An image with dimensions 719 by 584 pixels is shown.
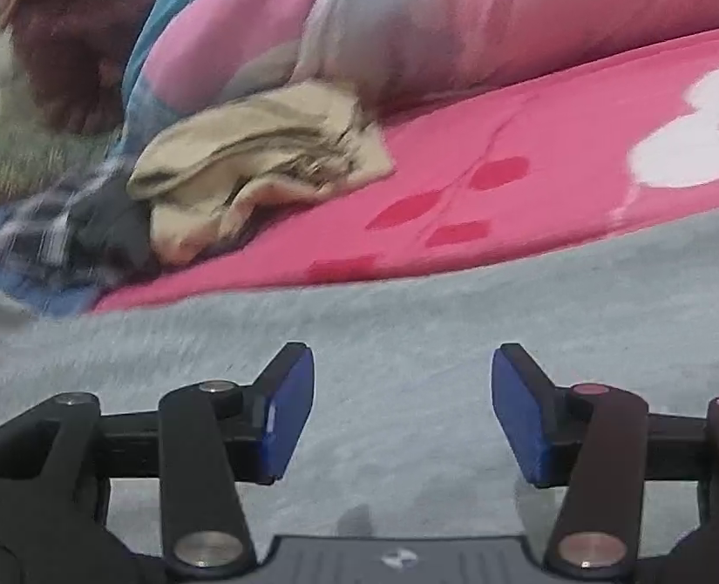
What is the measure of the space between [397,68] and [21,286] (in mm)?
412

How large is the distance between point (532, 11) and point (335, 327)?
389mm

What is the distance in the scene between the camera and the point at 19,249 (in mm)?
538

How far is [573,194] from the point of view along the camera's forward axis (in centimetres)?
38.4

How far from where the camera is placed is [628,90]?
18.55 inches

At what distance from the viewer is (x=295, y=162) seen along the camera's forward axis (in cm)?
52.9

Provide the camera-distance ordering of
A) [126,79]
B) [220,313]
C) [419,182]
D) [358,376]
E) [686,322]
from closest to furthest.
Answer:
[686,322], [358,376], [220,313], [419,182], [126,79]

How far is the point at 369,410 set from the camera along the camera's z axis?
242 mm

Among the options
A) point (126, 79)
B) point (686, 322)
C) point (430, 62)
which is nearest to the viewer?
point (686, 322)

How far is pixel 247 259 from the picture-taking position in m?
0.492

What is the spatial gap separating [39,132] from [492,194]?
2.785ft

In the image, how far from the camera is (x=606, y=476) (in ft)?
0.227

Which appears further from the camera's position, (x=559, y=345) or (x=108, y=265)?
(x=108, y=265)

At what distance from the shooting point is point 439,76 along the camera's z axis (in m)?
0.611

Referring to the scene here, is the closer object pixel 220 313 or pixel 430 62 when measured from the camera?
pixel 220 313

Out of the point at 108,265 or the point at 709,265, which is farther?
the point at 108,265

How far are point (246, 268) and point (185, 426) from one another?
39.5 centimetres

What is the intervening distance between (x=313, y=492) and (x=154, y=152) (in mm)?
416

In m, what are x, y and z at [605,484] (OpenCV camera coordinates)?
(0.027, 0.022, 0.068)

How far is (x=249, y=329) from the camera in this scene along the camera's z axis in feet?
1.078

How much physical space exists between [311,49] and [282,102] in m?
0.077

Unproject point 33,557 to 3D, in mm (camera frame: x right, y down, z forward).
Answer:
(-32, 27, 55)

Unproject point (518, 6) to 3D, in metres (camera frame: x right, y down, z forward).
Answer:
(0.141, -0.253, 0.533)
